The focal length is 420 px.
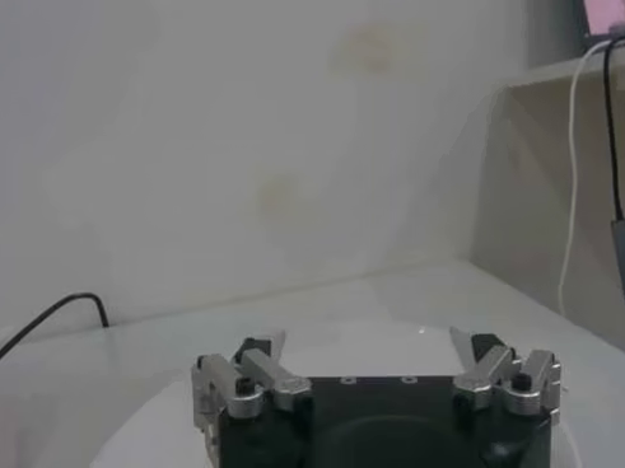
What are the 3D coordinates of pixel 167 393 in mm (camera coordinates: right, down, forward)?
(-121, 134, 361)

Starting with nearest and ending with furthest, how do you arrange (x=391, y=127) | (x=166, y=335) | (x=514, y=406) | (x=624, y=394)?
1. (x=514, y=406)
2. (x=624, y=394)
3. (x=166, y=335)
4. (x=391, y=127)

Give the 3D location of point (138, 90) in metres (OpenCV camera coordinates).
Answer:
(-0.215, -0.178, 0.543)

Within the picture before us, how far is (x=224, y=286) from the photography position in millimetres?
609

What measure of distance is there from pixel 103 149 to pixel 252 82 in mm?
206

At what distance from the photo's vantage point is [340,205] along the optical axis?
0.61 m

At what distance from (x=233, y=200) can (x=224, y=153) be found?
0.209 feet

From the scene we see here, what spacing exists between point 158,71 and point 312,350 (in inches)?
15.34

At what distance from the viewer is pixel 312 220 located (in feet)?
2.00

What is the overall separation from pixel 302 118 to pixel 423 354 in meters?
0.35

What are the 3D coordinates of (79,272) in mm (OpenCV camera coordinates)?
(-304, 51, 576)

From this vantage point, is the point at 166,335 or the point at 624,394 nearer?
the point at 624,394

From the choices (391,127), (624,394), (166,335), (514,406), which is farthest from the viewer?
(391,127)

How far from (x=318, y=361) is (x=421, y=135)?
0.37m

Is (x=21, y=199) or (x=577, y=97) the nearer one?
(x=21, y=199)

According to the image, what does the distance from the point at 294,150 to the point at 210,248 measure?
178 mm

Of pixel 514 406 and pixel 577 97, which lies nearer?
pixel 514 406

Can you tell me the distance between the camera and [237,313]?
1.861 feet

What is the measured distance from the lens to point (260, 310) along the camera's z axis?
1.854 ft

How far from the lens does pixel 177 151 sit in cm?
56.4

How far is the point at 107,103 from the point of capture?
1.773 ft

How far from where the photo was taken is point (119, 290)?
58.8 cm

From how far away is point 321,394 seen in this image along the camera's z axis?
0.516 feet
